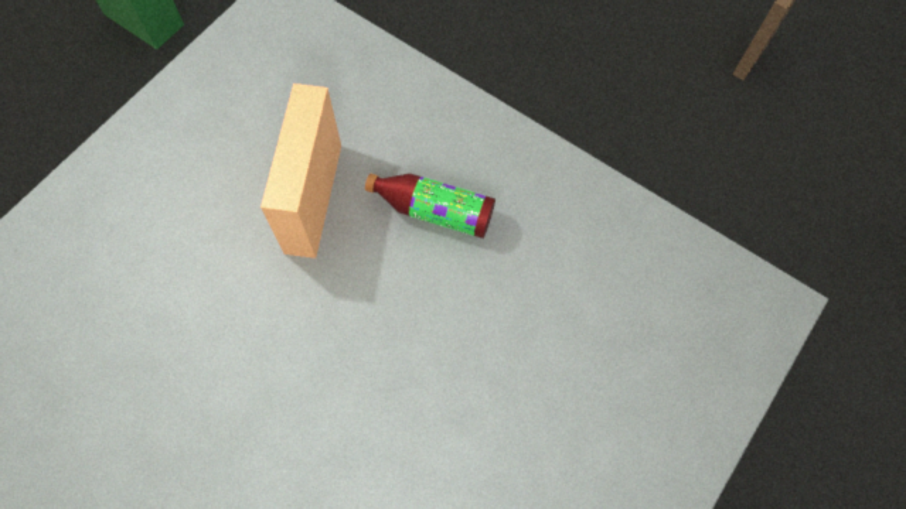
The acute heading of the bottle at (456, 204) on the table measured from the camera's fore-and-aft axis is 74°.
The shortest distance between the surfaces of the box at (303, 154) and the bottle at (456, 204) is 2.4 in.
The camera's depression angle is 67°.
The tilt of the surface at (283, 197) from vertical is 90°.
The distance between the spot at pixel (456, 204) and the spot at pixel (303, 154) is 9.7 in.
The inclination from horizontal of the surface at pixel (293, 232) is 90°.
